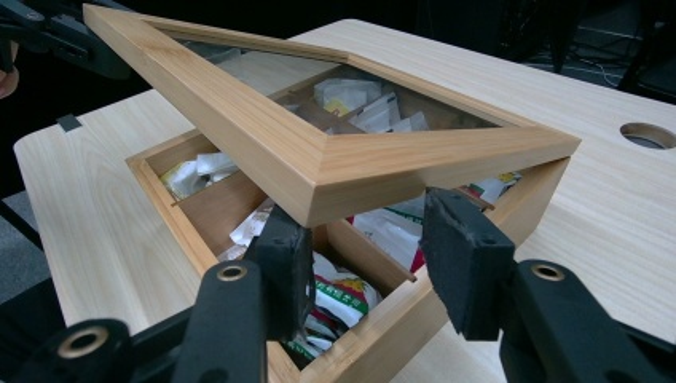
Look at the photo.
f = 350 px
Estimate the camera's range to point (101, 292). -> 10.5 inches
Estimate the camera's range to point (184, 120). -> 17.7 inches
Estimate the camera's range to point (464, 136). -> 6.1 inches
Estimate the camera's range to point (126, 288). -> 10.5 inches
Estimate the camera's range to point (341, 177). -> 3.1 inches
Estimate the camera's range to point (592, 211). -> 11.5 inches
